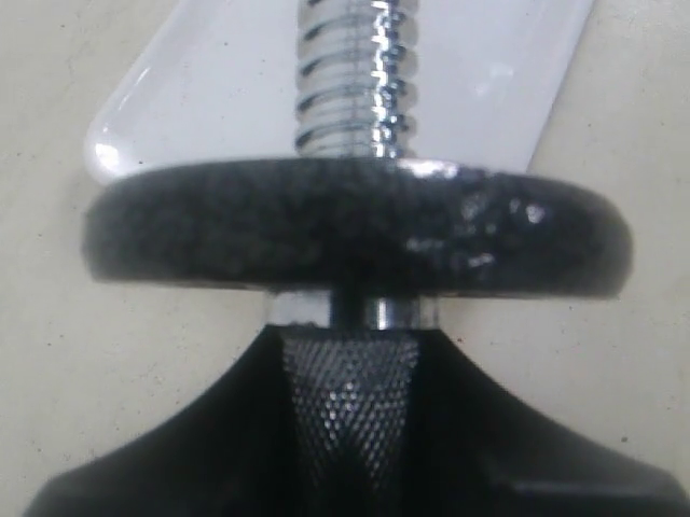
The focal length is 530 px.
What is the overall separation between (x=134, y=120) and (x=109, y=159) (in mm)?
24

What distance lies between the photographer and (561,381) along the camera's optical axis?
169mm

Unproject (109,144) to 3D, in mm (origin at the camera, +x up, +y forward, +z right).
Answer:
(44, 265, -116)

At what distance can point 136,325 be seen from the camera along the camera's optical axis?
0.717 ft

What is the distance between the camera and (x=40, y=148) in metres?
0.28

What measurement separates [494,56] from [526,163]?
5.5 centimetres

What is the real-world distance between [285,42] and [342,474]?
0.23m

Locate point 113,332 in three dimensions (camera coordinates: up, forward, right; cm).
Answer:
(-4.0, 22.0, -9.4)

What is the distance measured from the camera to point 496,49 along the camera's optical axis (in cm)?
23.0

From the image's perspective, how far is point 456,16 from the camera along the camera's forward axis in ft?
0.80

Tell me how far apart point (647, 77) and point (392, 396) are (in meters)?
0.18

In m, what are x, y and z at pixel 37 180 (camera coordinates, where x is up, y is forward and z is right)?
(0.027, 0.272, -0.155)

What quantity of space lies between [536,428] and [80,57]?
0.32 meters

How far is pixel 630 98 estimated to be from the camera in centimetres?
20.6

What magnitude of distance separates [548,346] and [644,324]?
3.0 cm

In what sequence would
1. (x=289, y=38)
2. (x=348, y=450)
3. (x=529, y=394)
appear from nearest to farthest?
(x=348, y=450), (x=529, y=394), (x=289, y=38)

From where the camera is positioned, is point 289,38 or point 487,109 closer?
point 487,109

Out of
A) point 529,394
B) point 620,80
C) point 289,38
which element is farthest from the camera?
point 289,38

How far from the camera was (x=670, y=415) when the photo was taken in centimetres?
15.7

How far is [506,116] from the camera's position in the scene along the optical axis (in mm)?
215

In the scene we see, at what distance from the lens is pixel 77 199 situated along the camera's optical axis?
259mm

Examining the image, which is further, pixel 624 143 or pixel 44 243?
pixel 44 243

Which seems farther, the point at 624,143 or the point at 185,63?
the point at 185,63
